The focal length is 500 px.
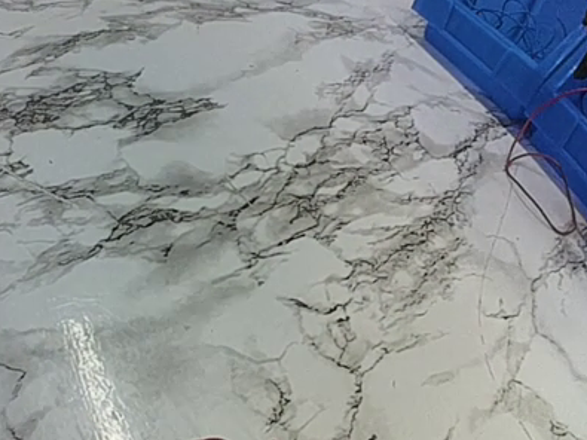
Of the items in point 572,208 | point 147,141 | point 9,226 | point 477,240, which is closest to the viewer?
point 9,226

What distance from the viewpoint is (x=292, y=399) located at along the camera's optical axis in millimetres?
192

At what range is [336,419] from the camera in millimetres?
192

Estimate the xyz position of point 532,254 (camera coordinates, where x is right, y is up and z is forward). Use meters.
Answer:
(0.156, -0.023, 0.302)

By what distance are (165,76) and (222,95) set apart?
3.8 centimetres

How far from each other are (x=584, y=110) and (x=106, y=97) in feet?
1.400

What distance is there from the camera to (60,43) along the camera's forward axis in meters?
0.288

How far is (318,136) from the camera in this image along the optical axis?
0.305m

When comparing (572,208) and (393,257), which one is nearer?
(393,257)

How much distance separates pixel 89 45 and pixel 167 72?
57 millimetres

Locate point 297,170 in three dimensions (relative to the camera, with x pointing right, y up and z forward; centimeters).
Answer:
(0.3, 2.8, 27.8)

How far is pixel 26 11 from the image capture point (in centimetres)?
30.2

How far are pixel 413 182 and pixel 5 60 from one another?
0.266 meters

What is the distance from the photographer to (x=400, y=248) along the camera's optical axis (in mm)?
265

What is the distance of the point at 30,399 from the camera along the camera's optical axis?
15.6cm

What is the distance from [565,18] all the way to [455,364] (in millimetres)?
486

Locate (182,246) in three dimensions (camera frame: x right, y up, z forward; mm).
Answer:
(-50, -12, 221)

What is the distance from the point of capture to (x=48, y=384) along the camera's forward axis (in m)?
0.162

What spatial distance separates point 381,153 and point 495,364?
0.482 feet

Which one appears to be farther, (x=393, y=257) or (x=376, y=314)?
(x=393, y=257)

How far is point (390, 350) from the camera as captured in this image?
221mm

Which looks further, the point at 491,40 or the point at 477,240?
the point at 491,40

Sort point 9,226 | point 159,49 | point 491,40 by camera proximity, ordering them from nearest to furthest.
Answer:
1. point 9,226
2. point 159,49
3. point 491,40
